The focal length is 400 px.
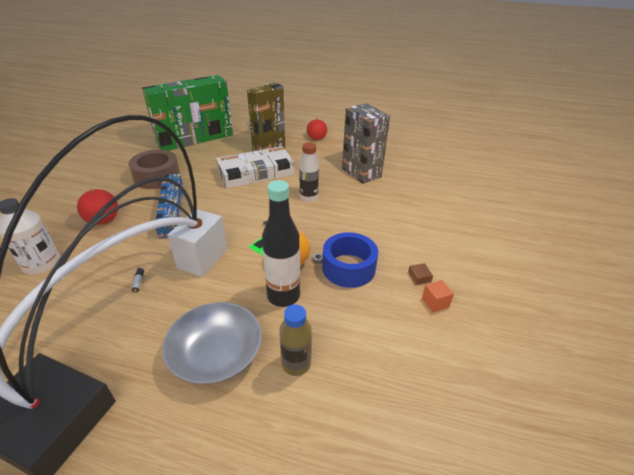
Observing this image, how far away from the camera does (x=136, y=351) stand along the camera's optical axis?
63.4 cm

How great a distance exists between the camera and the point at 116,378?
59.7cm

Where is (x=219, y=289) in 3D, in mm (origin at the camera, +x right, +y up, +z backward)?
(-177, -95, -738)

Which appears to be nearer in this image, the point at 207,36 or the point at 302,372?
the point at 302,372

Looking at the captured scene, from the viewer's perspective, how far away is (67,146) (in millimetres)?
421

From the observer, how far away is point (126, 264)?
2.568ft

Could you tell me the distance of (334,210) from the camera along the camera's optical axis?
36.69 inches

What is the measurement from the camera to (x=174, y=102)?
3.521ft

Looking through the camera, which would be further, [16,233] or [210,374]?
[16,233]

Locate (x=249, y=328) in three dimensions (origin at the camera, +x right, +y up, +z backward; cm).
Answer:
(-10.9, -14.6, -65.0)

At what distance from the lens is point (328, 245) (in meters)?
0.764

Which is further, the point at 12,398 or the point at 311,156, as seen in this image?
the point at 311,156

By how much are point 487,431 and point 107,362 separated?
560 millimetres

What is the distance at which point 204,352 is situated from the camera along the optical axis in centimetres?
63.0

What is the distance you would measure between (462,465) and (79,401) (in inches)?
19.46

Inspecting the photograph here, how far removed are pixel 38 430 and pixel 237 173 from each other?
64.4 centimetres

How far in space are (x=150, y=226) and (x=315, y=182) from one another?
16.11 inches
